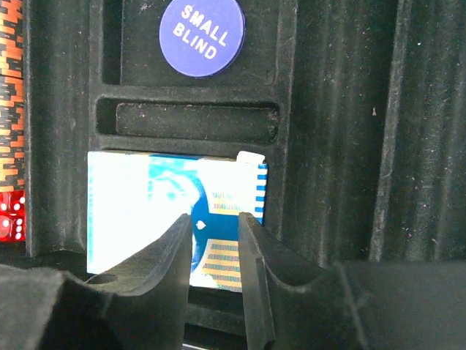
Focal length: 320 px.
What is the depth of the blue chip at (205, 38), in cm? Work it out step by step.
True size ≈ 4.7 cm
Edges: (159, 38), (243, 38)
Size in the image = 243 − 159 = 84 px
Depth = focal length × true size / size in the image = 320 × 4.7 / 84 = 17.9 cm
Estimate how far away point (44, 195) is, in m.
0.197
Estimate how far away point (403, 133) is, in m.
0.141
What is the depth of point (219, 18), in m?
0.165
